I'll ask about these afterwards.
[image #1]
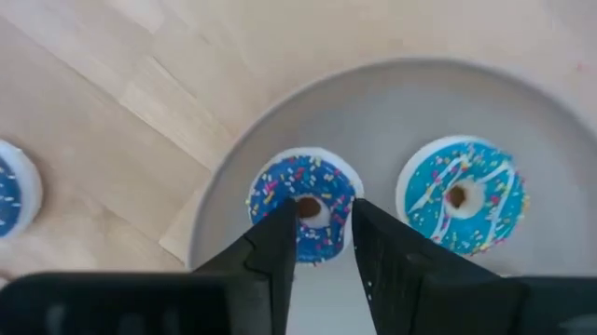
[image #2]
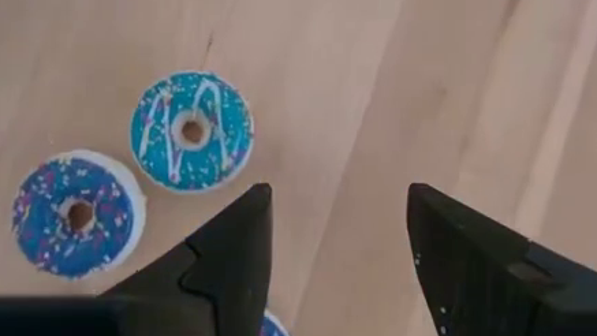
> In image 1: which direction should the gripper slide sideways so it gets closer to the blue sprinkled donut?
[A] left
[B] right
B
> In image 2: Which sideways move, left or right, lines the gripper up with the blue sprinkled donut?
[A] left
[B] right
A
